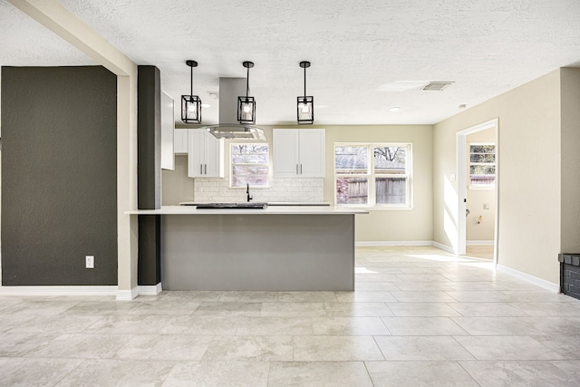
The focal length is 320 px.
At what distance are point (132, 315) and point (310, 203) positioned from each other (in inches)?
150

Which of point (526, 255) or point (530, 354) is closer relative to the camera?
point (530, 354)

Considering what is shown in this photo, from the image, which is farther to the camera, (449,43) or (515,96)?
(515,96)

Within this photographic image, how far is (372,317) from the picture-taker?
278 centimetres

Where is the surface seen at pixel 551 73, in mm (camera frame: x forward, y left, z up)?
(3564, -2914, 1333)

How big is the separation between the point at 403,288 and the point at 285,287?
1.34 m

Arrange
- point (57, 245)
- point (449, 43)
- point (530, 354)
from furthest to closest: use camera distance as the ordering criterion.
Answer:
point (57, 245) > point (449, 43) > point (530, 354)

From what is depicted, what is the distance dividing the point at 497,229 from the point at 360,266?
1969 mm

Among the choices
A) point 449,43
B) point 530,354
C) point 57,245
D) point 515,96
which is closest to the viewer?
point 530,354

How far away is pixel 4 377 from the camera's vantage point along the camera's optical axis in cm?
188

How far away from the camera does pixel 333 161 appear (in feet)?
21.2

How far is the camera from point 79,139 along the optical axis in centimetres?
341

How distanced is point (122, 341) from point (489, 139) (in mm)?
7021

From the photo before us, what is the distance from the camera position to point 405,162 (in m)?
6.63

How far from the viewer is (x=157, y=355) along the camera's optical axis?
6.99ft

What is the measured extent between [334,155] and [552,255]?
3.86 m

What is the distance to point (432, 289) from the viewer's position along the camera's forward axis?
142 inches

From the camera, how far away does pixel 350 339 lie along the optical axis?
7.75 ft

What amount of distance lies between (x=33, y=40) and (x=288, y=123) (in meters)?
4.14

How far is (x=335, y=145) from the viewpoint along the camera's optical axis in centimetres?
654

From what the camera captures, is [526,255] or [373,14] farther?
[526,255]

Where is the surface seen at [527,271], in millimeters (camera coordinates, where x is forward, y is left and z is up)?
(3906, -2906, -952)

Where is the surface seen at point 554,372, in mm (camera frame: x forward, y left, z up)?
(1938, -1601, -1082)
